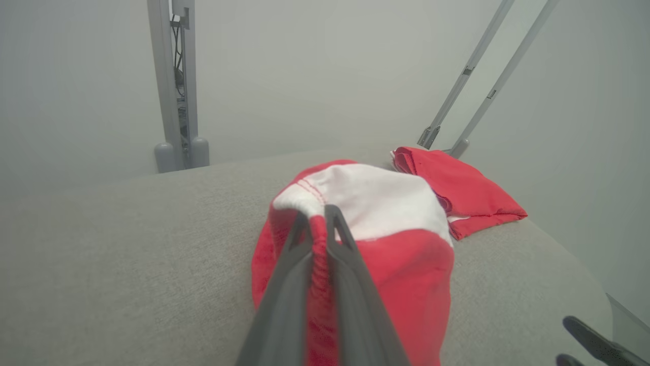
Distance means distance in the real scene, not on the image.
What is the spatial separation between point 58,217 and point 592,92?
1.18m

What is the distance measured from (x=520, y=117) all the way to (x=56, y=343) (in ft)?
3.97

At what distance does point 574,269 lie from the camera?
379 millimetres

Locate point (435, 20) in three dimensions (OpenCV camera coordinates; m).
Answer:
(0.351, -0.499, 0.769)

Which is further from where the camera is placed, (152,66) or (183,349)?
(152,66)

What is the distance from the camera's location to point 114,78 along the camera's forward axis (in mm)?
428

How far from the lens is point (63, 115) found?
1.364ft

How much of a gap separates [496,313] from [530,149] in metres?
0.84

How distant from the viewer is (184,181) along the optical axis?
0.31m

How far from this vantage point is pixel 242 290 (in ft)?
0.68

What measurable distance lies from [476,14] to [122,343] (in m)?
1.19

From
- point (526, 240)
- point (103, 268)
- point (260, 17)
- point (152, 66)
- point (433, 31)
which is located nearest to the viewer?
point (103, 268)

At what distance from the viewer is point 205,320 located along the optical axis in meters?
0.18

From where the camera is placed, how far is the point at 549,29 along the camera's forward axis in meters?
0.81

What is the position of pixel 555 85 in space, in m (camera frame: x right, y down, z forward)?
(0.768, -0.315, 0.796)

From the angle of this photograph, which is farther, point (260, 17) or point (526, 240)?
point (260, 17)

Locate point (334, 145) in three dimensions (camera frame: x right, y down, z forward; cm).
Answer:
(4.0, -12.1, 89.7)

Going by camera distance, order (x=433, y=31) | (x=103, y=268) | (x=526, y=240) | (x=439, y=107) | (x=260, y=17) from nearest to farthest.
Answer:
1. (x=103, y=268)
2. (x=526, y=240)
3. (x=260, y=17)
4. (x=433, y=31)
5. (x=439, y=107)

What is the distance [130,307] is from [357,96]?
2.493 ft

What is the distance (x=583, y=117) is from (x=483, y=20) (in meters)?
0.48

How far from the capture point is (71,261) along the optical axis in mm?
192

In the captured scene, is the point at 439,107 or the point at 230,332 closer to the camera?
the point at 230,332

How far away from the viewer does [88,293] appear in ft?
0.58
